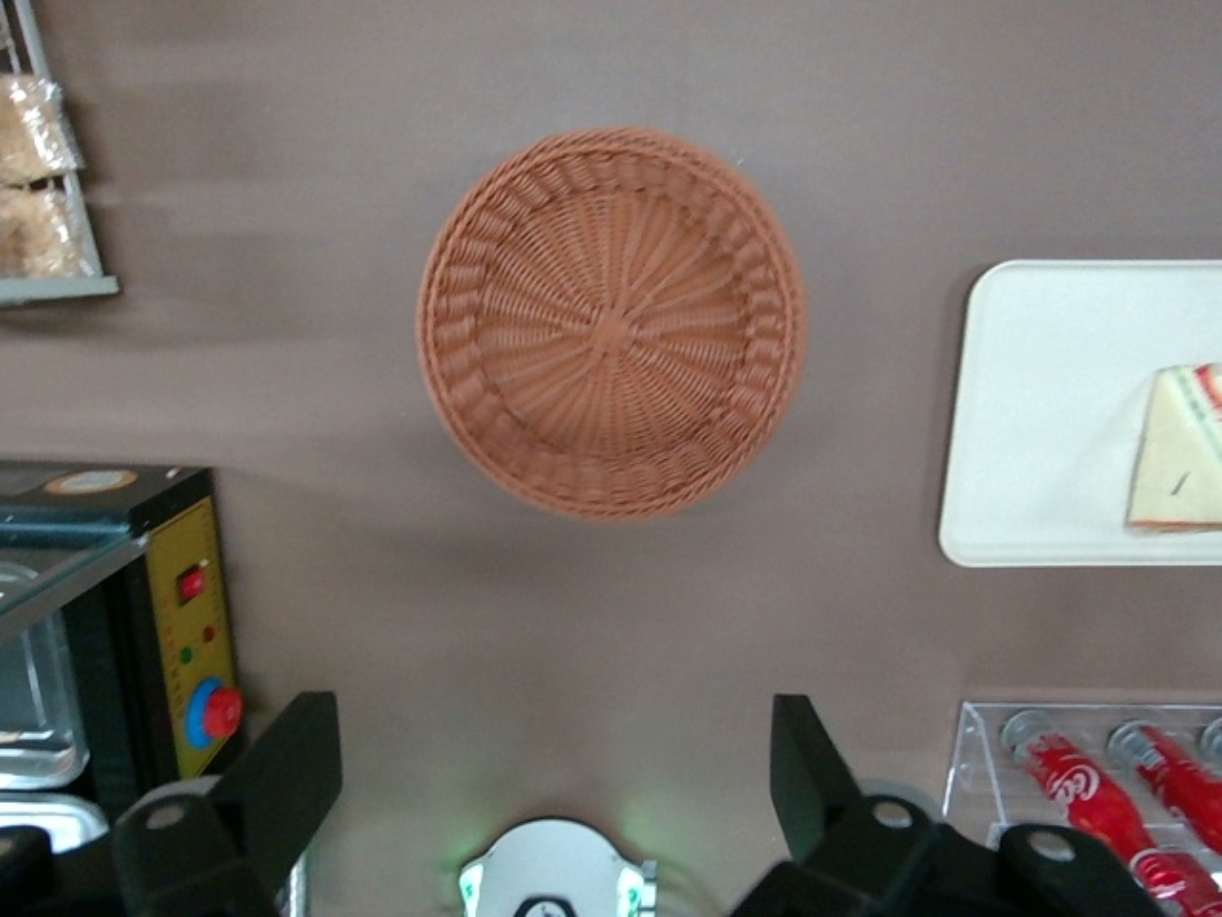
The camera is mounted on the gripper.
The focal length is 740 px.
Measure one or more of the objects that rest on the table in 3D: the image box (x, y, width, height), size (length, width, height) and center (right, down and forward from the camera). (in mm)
1. round wicker basket: [418, 128, 388, 392]; [283, 281, 60]; [1, -98, 586] mm

